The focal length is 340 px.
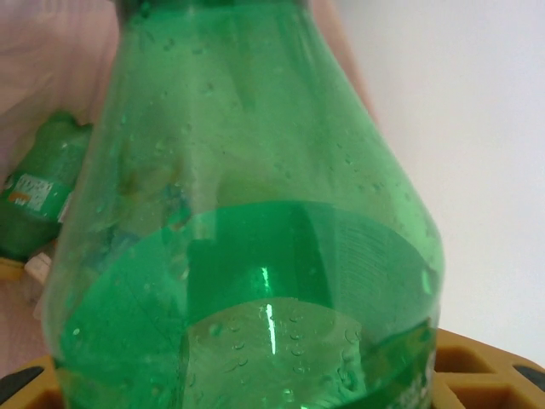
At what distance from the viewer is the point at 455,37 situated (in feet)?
1.299

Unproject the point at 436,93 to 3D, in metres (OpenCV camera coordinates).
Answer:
(0.218, -0.145, 0.433)

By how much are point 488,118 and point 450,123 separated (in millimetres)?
43

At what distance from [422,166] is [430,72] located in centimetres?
12.8

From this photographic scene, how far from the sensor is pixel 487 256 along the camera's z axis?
0.452 metres

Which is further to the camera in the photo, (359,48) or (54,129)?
(359,48)

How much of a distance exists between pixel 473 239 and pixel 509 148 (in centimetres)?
13.3

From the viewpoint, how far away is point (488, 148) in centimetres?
40.7

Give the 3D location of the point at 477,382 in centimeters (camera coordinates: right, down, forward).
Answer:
(3.6, 3.1, 5.8)

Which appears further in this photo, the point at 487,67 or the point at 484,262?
the point at 484,262

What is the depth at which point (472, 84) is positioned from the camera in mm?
397

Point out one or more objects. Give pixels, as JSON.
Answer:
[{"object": "green plastic bottle", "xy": [256, 256]}]

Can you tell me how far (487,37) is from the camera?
0.371 m

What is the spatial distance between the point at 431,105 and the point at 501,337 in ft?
1.134

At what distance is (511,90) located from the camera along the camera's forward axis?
37.0 cm

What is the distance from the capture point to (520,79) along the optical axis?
36.0 cm

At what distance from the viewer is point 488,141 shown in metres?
0.404

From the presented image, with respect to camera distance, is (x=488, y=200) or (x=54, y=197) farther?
(x=488, y=200)
